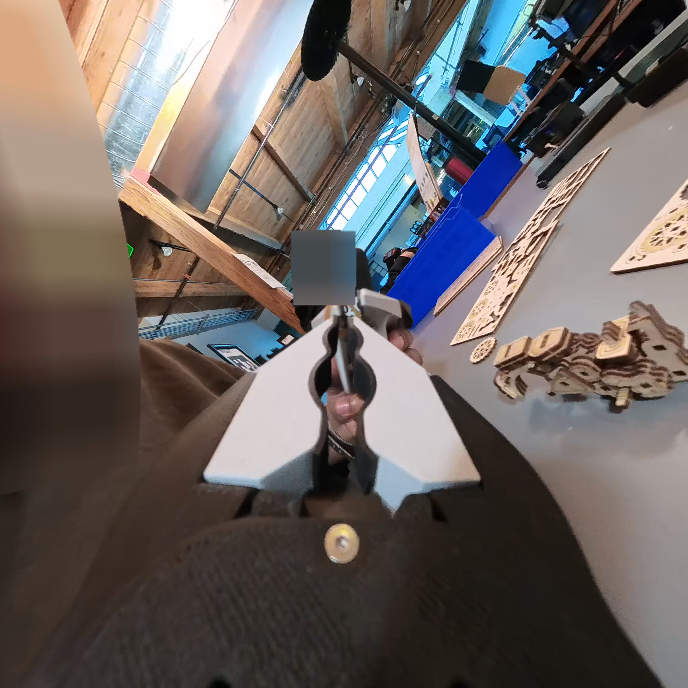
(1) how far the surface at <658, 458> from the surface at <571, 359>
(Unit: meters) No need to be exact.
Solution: 0.05m
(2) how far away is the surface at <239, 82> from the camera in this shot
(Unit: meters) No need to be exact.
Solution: 2.19m from the camera.
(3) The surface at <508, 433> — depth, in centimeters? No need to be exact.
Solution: 19cm or so.
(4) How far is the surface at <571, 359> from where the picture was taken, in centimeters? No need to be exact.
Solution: 14cm.
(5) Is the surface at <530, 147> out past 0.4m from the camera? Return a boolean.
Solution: true
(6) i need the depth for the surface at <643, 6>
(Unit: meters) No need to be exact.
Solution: Roughly 1.42m from the viewpoint.
